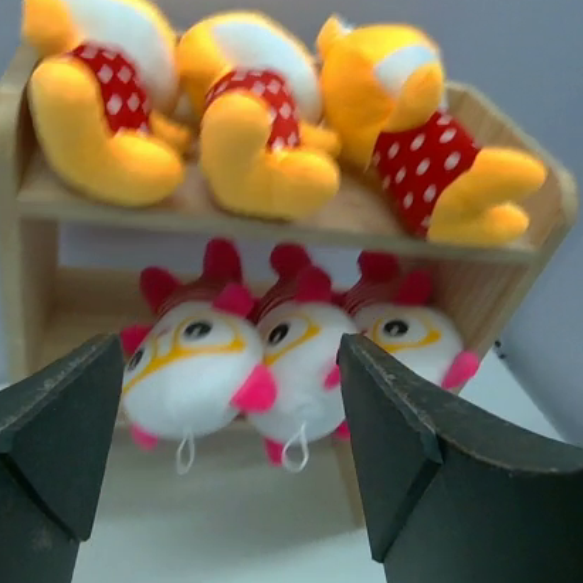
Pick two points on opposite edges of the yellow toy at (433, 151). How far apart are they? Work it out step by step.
True size ≈ 21.6 cm
Opposite edges: (323, 28), (511, 238)
Size in pixels = √((511 - 323)² + (238 - 28)²) = 282 px
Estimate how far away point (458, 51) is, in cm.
59.1
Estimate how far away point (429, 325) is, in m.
0.488
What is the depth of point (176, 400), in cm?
40.9
